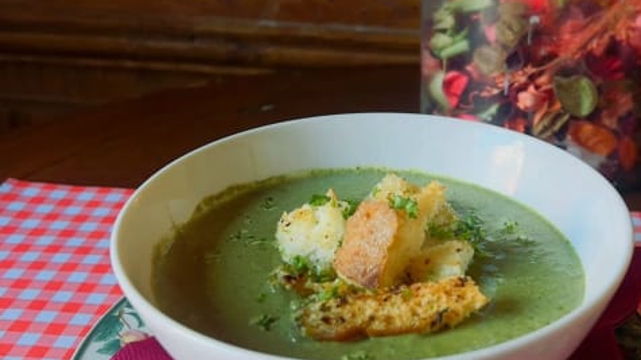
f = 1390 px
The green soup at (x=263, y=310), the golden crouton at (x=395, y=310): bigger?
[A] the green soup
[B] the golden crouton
A
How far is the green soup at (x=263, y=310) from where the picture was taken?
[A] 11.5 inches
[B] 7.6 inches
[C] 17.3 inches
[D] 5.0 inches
C
